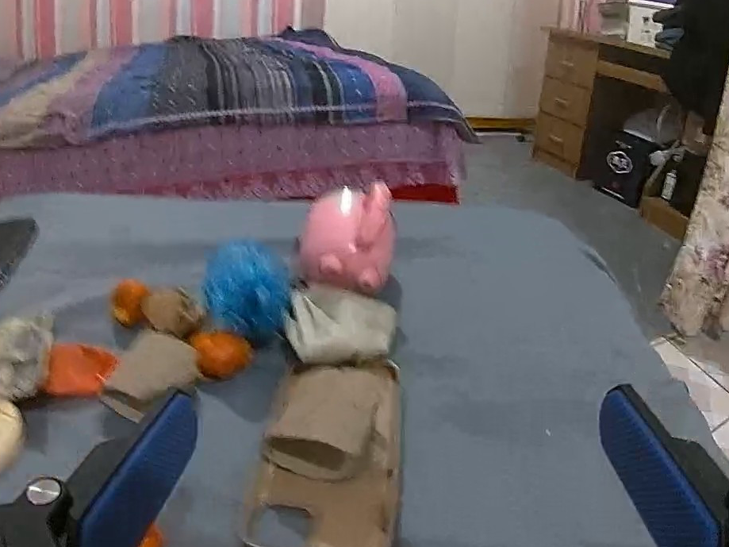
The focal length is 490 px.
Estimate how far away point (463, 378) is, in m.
0.33
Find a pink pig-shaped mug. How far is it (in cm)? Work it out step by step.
Pixel: (347, 235)
Edge pixels: (339, 286), (357, 190)
Size in the image = √((357 − 339)² + (286 − 190)²) = 98 px
True size ≈ 8.0 cm
Distance from the camera = focal length × true size / size in the image = 490 × 8.0 / 98 = 40.0 cm
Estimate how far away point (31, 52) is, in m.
2.27
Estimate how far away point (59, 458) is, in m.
0.22
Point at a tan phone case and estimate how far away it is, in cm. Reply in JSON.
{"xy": [352, 514], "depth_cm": 22.3}
